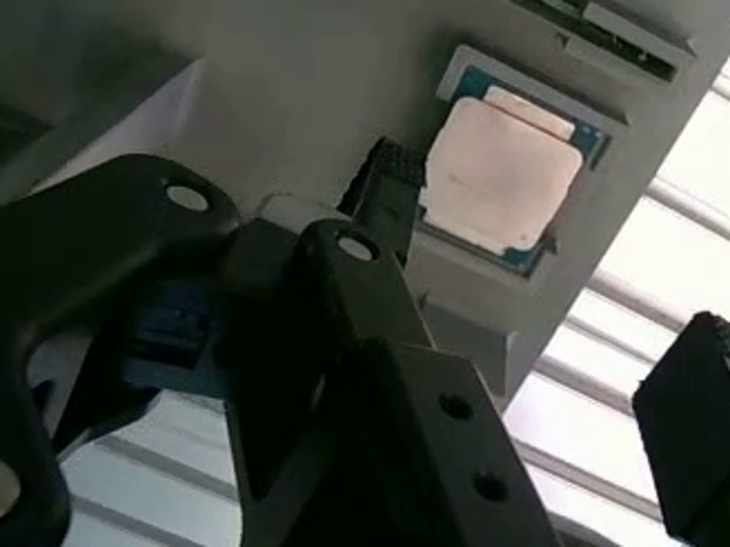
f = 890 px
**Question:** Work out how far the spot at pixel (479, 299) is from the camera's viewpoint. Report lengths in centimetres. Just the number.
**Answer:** 30.4

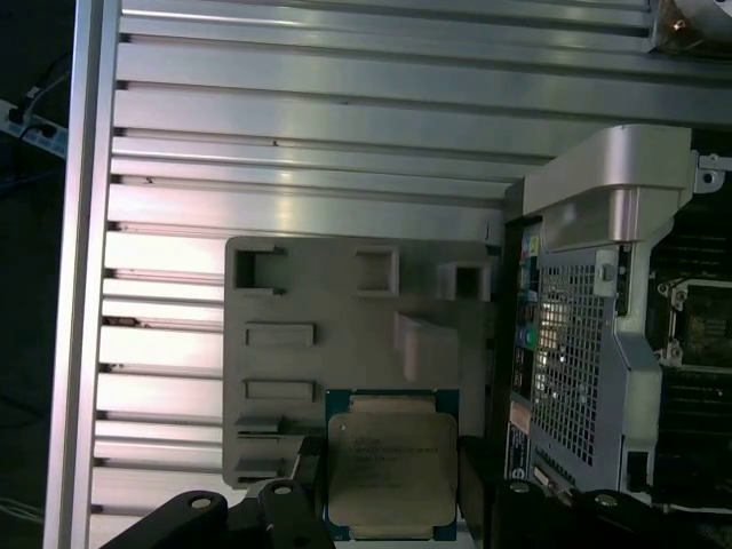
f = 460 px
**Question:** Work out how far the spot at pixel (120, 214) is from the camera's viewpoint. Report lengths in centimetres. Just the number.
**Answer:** 37.7

